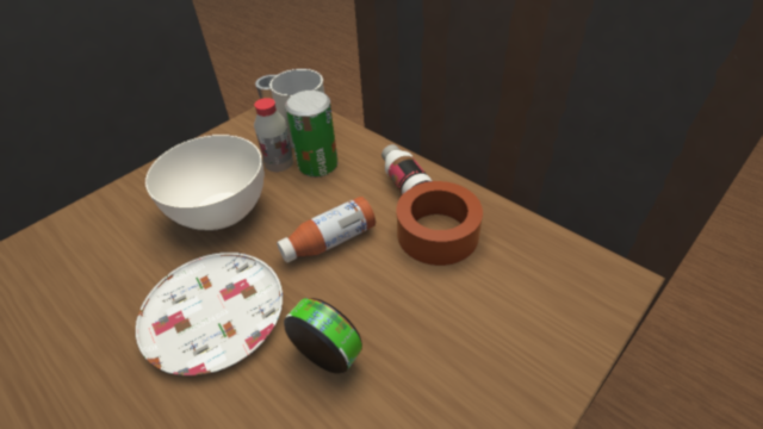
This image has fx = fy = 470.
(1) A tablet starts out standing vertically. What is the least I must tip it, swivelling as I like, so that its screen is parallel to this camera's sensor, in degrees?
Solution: 45°.
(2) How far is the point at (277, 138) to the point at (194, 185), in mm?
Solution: 143 mm.
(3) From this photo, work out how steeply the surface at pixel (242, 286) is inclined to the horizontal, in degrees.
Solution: 0°.
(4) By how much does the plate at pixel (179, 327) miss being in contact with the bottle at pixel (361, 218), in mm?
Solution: 21 mm.
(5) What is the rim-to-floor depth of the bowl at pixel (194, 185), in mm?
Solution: 80 mm.
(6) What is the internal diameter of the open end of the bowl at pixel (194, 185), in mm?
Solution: 152 mm.
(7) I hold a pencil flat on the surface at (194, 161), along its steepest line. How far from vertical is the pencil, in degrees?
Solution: 17°.
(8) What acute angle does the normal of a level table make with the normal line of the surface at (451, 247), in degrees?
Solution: 90°.
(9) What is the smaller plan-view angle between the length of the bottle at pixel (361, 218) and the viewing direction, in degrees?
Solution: 59°.
